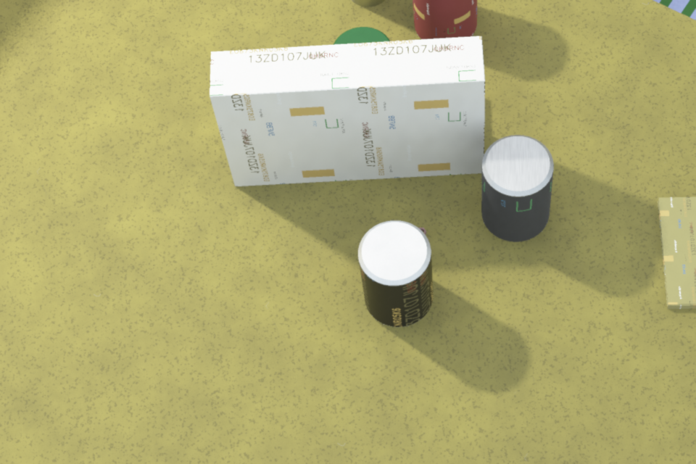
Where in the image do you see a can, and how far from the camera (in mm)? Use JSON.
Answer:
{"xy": [516, 188], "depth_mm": 1565}

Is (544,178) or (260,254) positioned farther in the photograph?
(260,254)

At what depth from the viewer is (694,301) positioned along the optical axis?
5.254 feet

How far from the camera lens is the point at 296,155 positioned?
165.9 centimetres

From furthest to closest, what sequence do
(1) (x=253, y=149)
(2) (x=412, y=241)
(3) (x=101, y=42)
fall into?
1. (3) (x=101, y=42)
2. (1) (x=253, y=149)
3. (2) (x=412, y=241)

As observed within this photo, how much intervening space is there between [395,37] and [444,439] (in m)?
0.503

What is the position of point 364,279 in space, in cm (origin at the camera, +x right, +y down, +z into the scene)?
(1.7, 4.9, 155.8)

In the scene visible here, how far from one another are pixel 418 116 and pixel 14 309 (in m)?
0.489

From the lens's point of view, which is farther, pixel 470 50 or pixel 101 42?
pixel 101 42

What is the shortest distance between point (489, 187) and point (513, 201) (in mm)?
29

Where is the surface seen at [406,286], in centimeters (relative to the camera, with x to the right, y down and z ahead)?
(5.9, 5.4, 153.3)

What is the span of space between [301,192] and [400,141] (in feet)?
0.458

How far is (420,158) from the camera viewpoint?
1670mm

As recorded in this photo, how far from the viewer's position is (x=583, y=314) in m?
1.614

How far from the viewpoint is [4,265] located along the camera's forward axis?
5.551 ft

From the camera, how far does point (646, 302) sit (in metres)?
1.615

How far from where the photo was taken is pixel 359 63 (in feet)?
5.110

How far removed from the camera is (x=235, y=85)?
61.25 inches
